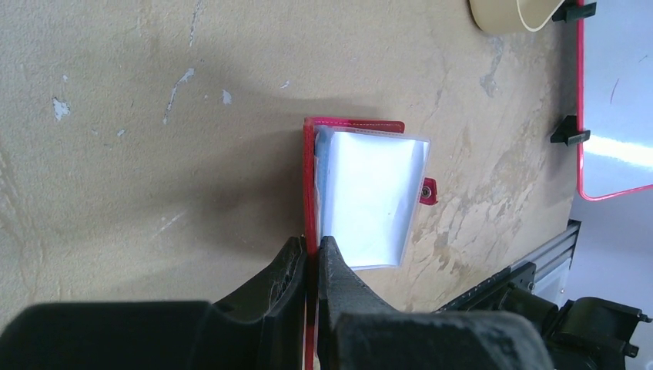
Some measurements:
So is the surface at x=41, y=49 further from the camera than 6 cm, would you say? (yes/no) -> yes
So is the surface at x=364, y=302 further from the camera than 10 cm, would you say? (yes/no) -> no
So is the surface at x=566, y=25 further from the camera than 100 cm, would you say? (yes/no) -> no
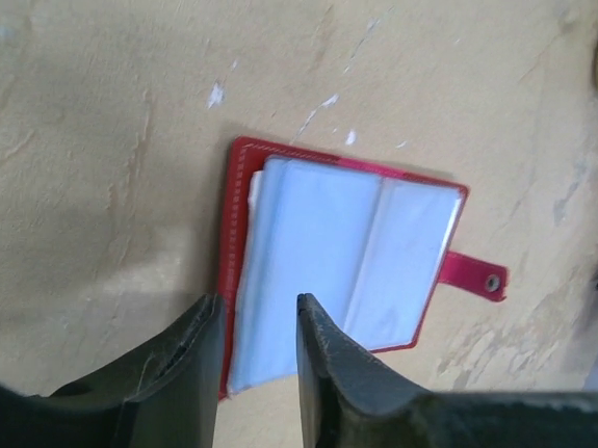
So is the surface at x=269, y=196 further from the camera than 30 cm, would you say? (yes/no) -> no
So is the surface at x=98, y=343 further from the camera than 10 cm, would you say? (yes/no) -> yes
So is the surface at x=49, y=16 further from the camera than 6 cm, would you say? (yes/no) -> yes
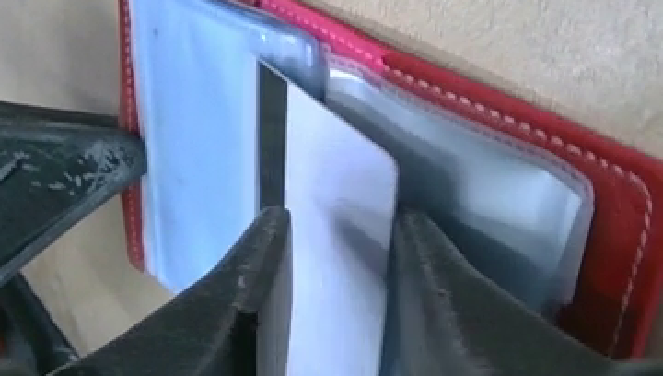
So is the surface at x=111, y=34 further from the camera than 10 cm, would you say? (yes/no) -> yes
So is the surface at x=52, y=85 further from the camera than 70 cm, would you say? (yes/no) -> no
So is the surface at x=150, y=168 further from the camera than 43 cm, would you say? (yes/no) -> no
